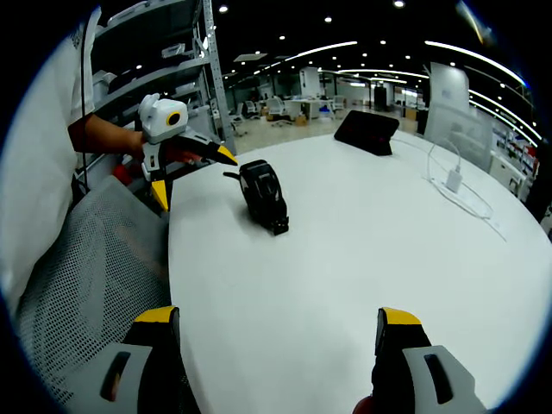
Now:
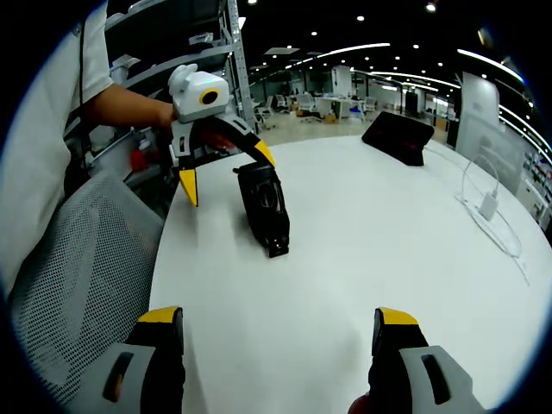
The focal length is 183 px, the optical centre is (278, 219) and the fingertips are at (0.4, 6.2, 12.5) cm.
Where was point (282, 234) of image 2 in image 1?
[282, 216]
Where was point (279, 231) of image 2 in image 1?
[279, 214]
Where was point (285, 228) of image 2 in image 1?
[284, 211]
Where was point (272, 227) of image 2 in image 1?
[273, 210]
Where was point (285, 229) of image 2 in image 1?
[283, 212]
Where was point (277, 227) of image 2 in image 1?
[276, 210]
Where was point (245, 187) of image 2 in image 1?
[249, 180]
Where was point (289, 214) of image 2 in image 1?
[285, 200]
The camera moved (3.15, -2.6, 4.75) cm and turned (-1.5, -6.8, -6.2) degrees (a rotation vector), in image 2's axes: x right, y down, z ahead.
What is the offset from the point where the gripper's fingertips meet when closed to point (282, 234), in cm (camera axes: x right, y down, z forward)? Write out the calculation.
In image 1: (282, 216)
Lens distortion: small
Without the rotation = (282, 216) rotated by (1.5, 6.8, 6.2) degrees = (304, 213)
Shift in x = 304 - 282 = 22 px
Pixels from centre = 304 - 278 = 26 px
Depth = (focal length * move right - pixels from centre * move ahead) / shift = (183 * 3.15 - 26 * 4.75) / 22 = (576.45 - 123.5) / 22 = 452.95 / 22 = 20.6 cm
Right of the camera = (x - centre x) * depth / focal length = (282 - 278) * 20.6 / 183 = 0.5 cm
Down from the camera = (y - centre y) * depth / focal length = (234 - 219) * 20.6 / 183 = 1.7 cm
Offset = (right, down, depth) - fingertips = (0.5, 1.7, 20.6) - (0.4, 6.2, 12.5) = (0.1, -4.5, 8.1) cm
Would closing now pinch that exact spot? no
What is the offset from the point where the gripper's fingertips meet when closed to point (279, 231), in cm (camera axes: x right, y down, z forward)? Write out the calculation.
In image 1: (279, 214)
Lens distortion: small
Without the rotation = (279, 214) rotated by (1.5, 6.8, 6.2) degrees = (302, 210)
Shift in x = 302 - 279 = 23 px
Pixels from centre = 302 - 278 = 24 px
Depth = (focal length * move right - pixels from centre * move ahead) / shift = (183 * 3.15 - 24 * 4.75) / 23 = (576.45 - 114) / 23 = 462.45 / 23 = 20.1 cm
Right of the camera = (x - centre x) * depth / focal length = (279 - 278) * 20.1 / 183 = 0.1 cm
Down from the camera = (y - centre y) * depth / focal length = (231 - 219) * 20.1 / 183 = 1.3 cm
Offset = (right, down, depth) - fingertips = (0.1, 1.3, 20.1) - (0.4, 6.2, 12.5) = (-0.3, -4.9, 7.6) cm
Would closing now pinch that exact spot? no
